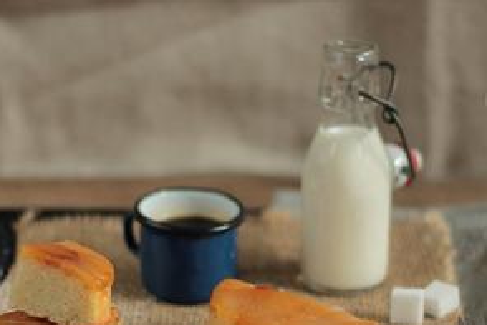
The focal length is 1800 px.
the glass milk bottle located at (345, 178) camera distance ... 1.3 m.
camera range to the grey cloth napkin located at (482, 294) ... 1.3 m.
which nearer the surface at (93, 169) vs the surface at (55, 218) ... The surface at (55, 218).
